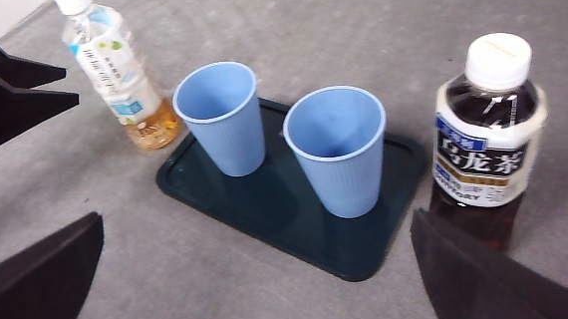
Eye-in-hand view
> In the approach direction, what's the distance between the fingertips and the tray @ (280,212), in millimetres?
276
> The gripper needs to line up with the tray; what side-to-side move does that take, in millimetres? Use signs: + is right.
23
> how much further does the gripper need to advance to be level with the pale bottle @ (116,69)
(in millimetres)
332
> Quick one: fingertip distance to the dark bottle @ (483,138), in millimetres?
187
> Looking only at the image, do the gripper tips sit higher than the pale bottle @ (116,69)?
no
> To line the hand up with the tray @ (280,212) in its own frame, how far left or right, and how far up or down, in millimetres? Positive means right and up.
23, -177
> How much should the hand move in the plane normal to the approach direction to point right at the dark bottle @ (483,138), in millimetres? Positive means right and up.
129, -32
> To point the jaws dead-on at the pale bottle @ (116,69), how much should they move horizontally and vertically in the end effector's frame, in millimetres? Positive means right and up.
-141, -46
